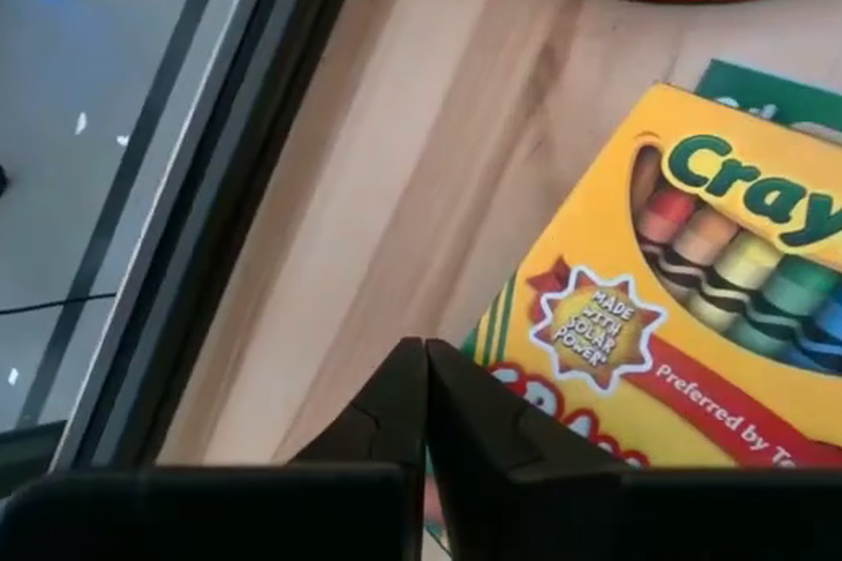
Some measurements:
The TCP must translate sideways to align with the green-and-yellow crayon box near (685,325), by 4.3 centimeters to the right.
